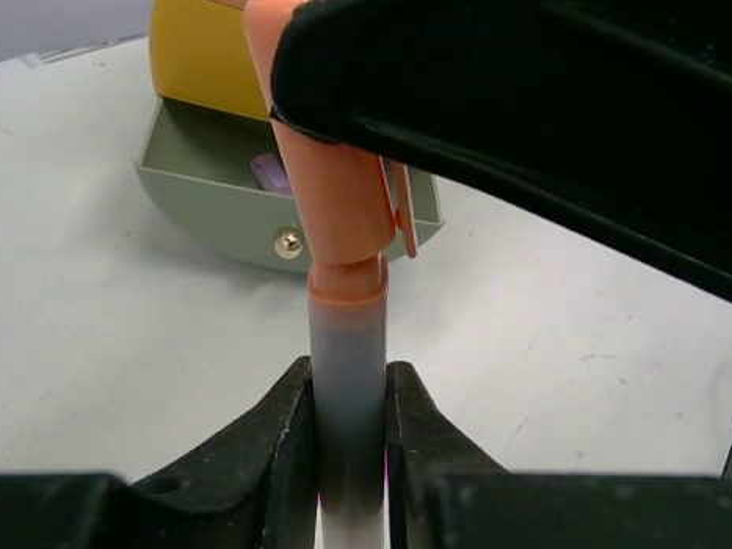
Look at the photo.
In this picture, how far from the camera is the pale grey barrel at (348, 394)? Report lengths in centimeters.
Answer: ~12 cm
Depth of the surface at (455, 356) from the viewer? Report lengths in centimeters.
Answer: ~50 cm
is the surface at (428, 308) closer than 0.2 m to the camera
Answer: nope
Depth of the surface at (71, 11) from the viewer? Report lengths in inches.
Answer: ~25 in
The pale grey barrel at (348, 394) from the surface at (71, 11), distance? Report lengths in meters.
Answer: ~0.67 m
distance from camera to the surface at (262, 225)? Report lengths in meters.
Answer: ~0.44 m
